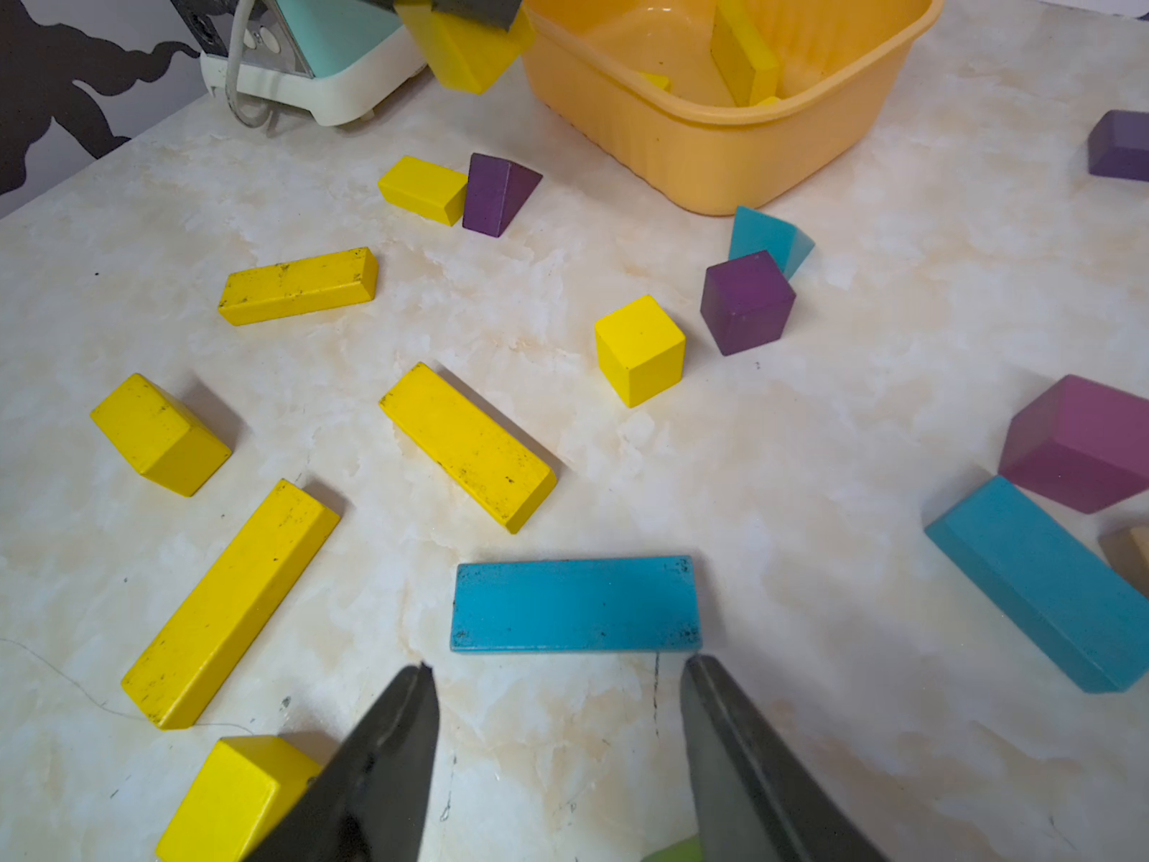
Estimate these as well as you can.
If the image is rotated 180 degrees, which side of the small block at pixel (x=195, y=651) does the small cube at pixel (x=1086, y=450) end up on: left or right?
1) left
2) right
1
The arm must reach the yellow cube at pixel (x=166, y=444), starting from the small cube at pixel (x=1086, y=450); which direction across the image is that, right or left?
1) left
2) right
1
